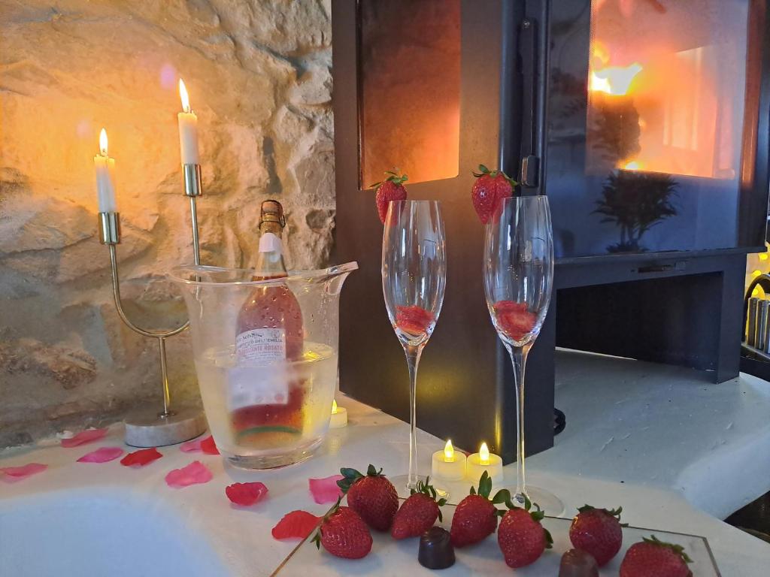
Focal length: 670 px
1. Do you know how wide the strawberry at <477, 514> is, in centimeters? Number only.
3.8
2. Do you know how wide the champagne flute at <520, 302> is, in centimeters? Number only.
5.7
3. Do you know how wide the white candle at <188, 130> is, in centimeters? Number only.
2.2
4. Do you know how wide the glass ice bucket at <268, 381> is, in centimeters? Number only.
21.8
5. Do you know how wide the champagne bottle at <268, 348> is, in centimeters? Number only.
7.1
6. From the camera's point of view, is the champagne flute at <520, 302> or the white candle at <188, 130> farther away?
white candle
7. Guess the length of the white candle at <188, 130>. I need it in centimeters. Number only.
10.4
